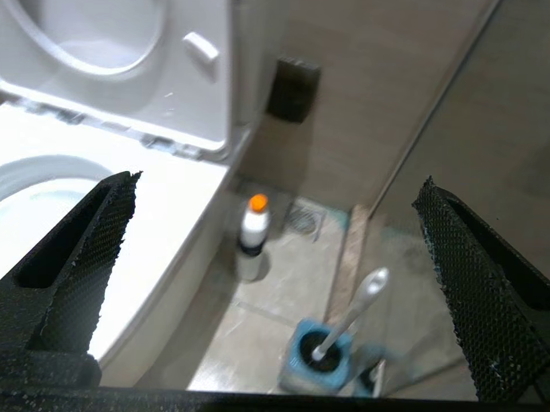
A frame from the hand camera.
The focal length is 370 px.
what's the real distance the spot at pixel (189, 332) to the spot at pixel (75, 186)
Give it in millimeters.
~411 mm
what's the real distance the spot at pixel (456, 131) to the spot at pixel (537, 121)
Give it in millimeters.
~124 mm
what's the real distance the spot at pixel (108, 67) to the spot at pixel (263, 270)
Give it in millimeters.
~595 mm
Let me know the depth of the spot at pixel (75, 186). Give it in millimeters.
~590 mm
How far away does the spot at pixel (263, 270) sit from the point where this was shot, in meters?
~0.928 m
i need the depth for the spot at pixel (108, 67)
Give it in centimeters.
~49.2 cm
